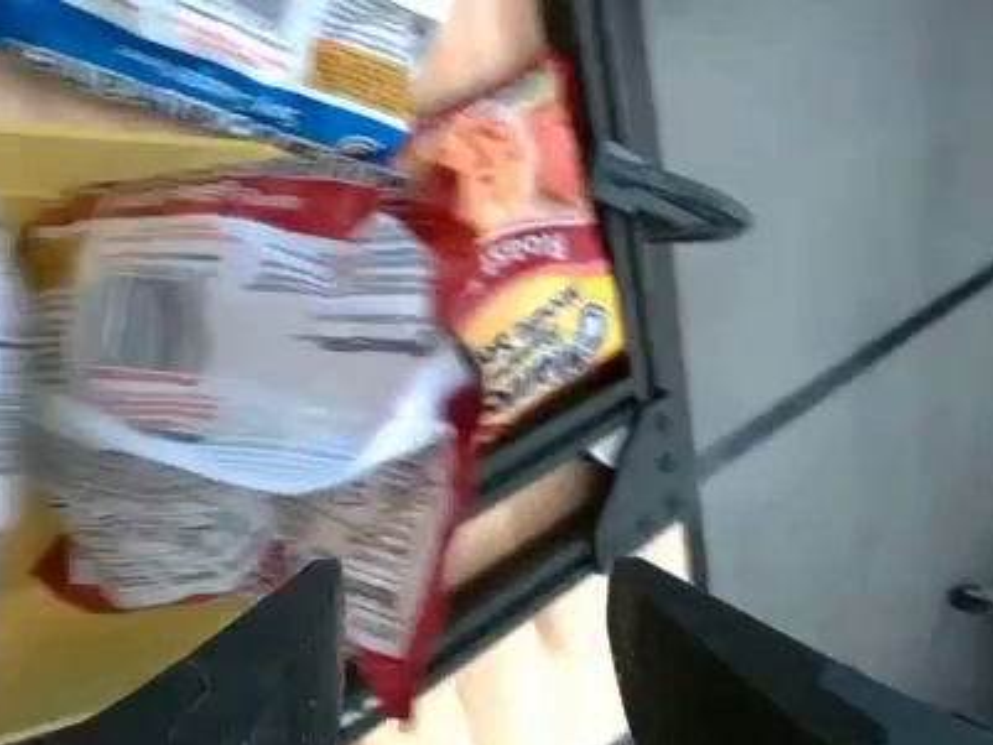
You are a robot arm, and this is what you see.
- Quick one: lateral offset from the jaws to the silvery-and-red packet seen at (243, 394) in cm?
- left by 4.2 cm
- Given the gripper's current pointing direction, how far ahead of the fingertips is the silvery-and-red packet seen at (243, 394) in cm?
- 5.3 cm
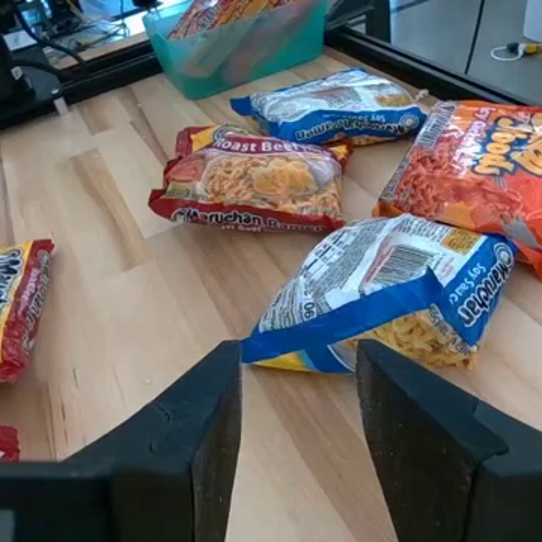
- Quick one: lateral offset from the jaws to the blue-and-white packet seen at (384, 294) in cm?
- right by 4.5 cm
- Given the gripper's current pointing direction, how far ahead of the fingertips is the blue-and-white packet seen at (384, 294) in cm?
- 10.2 cm
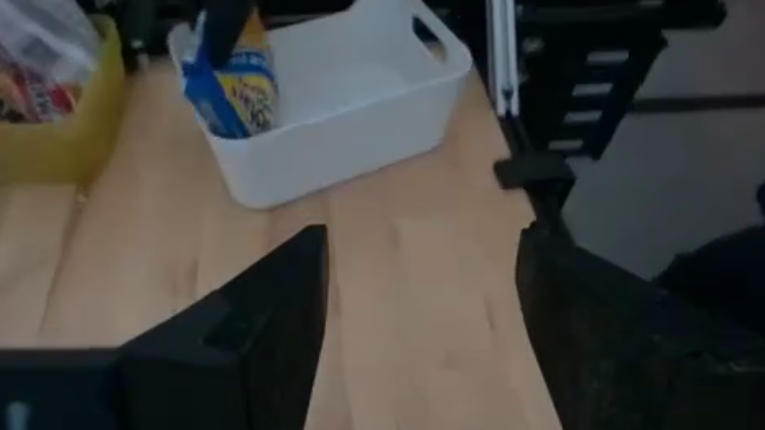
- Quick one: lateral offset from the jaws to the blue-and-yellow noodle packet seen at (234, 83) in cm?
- left by 10.9 cm
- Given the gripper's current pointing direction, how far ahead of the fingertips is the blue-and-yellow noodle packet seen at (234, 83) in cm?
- 25.3 cm
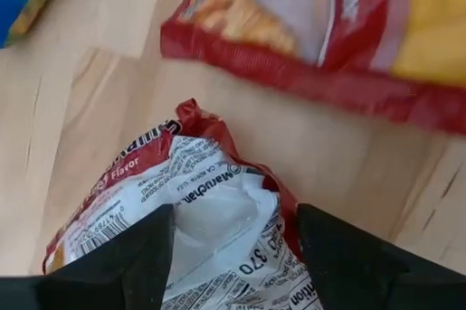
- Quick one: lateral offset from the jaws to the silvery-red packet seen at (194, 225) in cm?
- left by 1.6 cm
